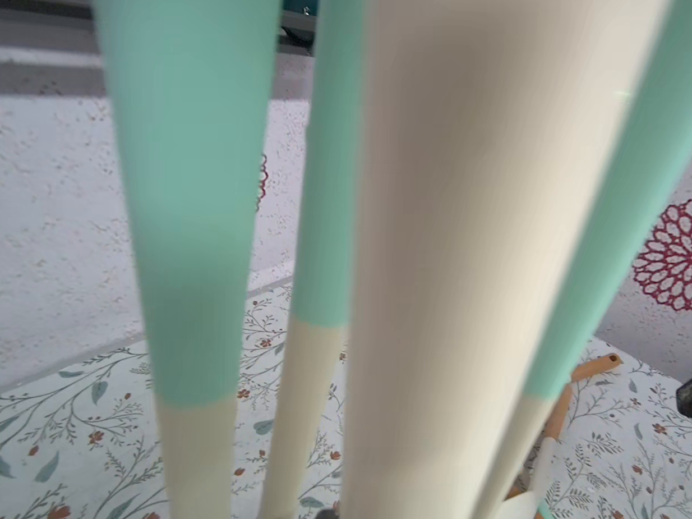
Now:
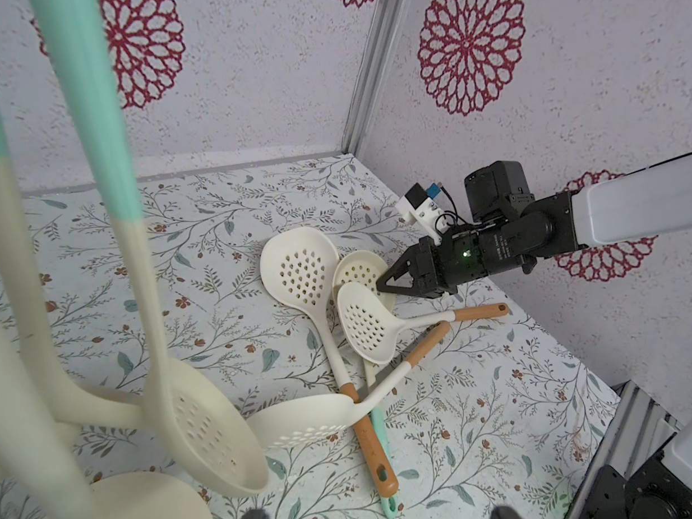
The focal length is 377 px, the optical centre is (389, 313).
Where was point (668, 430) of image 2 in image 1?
out of view
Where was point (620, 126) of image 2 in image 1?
out of view
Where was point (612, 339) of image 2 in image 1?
out of view
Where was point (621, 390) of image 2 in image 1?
out of view
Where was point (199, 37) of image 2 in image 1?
[281, 162]
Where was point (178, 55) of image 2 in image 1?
[264, 182]
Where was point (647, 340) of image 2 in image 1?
out of view
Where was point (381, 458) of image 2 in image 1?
out of view
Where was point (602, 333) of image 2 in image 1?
out of view
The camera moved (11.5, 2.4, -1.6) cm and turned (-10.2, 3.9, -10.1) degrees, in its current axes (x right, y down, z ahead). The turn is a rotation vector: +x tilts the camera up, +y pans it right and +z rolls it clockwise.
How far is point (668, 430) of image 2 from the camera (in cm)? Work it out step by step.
Match in image 1: out of view, so can't triangulate
Depth by eye ≈ 62.0 cm
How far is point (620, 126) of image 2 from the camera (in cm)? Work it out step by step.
Match in image 1: out of view, so can't triangulate
Depth by eye ≈ 55.4 cm
